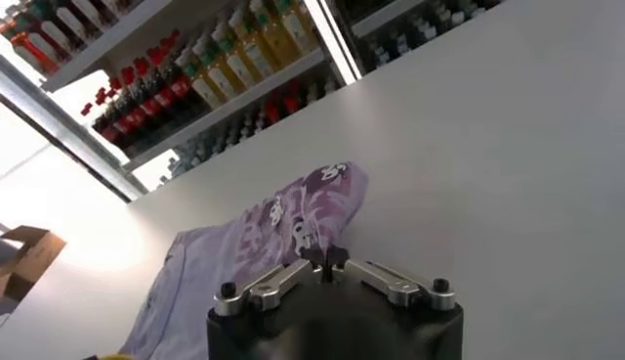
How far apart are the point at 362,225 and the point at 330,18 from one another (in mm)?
712

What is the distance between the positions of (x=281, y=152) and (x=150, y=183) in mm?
2026

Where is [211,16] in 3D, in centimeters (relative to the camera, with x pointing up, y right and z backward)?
(64.3, -40.3, -123.5)

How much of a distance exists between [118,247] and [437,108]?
21.35 inches

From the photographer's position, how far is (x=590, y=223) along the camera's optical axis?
0.198m

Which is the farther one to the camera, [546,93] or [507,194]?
[546,93]

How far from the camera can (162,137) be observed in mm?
1196

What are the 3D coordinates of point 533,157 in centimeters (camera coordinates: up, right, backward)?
(2.1, 16.9, -25.0)

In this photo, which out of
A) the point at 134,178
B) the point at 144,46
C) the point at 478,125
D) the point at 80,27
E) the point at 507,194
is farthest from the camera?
the point at 134,178

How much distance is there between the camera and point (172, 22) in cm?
125.1

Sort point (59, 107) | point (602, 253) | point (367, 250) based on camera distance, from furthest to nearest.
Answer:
1. point (59, 107)
2. point (367, 250)
3. point (602, 253)

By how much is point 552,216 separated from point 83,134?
2.336 m

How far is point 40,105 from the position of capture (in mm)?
1797

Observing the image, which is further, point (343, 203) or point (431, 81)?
point (431, 81)

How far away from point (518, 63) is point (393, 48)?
823mm

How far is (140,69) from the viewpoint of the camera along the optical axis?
3.481ft

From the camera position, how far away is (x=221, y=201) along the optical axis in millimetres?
469

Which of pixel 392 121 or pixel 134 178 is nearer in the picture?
pixel 392 121

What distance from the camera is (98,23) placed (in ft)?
3.193

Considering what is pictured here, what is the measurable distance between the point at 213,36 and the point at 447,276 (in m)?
1.000

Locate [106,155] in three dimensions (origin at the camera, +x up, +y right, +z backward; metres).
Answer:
(0.183, -1.318, -2.023)

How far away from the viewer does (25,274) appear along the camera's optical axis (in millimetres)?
2111

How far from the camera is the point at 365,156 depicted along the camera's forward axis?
0.362 meters
